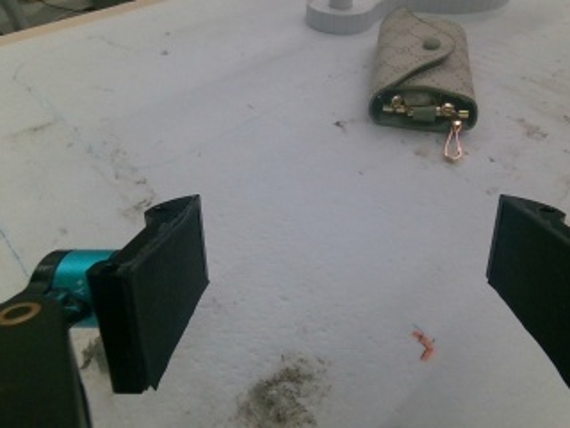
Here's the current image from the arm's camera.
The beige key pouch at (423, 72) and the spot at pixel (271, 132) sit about 3.7 inches from each other.
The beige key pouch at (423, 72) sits 8.6 inches from the camera.
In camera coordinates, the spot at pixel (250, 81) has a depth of 10.6 inches.
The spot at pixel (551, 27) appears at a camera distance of 12.7 inches.
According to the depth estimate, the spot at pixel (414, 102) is 8.5 inches from the camera.
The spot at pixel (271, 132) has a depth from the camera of 8.9 inches.
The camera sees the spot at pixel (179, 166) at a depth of 8.3 inches.
